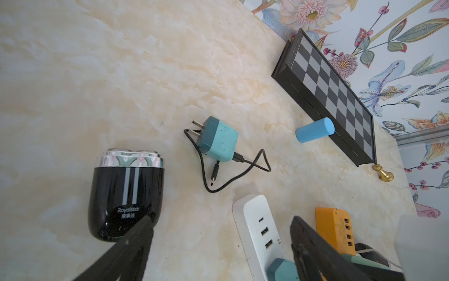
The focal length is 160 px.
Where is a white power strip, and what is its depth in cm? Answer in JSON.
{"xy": [255, 221], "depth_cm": 18.7}
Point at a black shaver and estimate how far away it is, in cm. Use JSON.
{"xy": [128, 173], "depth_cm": 13.3}
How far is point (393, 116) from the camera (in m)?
0.571
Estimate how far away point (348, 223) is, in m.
0.263
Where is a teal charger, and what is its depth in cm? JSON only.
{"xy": [217, 139], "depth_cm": 18.9}
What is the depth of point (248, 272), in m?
0.191
